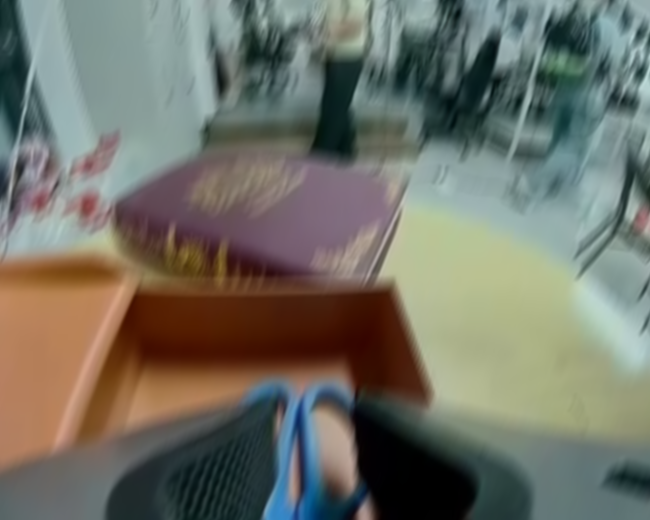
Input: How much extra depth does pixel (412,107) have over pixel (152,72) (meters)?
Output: I'd say 1.651 metres.
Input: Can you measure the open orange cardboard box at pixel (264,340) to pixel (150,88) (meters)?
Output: 1.529 metres or so.
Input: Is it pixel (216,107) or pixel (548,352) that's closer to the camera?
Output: Pixel (548,352) is nearer.
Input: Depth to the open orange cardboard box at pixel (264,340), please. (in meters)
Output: That's 0.149 metres.
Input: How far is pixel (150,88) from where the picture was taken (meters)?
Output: Depth: 1.140 metres.
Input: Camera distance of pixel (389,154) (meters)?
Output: 2.265 metres from the camera.
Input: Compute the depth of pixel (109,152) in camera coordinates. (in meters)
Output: Around 1.144 metres.
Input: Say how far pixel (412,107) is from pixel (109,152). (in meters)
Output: The distance is about 2.701 metres.
